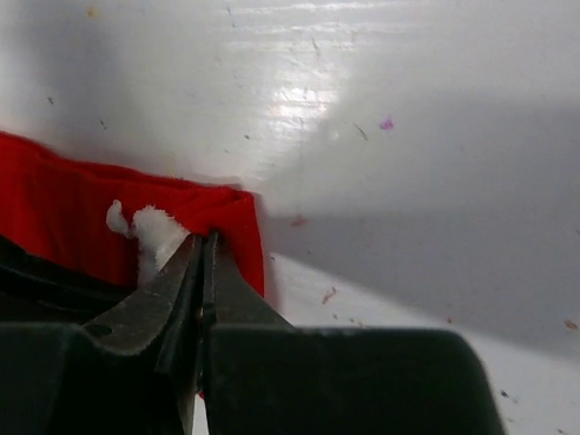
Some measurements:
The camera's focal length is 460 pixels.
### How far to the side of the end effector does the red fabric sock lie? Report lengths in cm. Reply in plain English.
Seen from the wrist camera, the red fabric sock is offset from the fingertips by 7.1 cm left.

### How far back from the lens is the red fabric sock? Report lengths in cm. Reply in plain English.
The red fabric sock sits 19.7 cm from the camera.

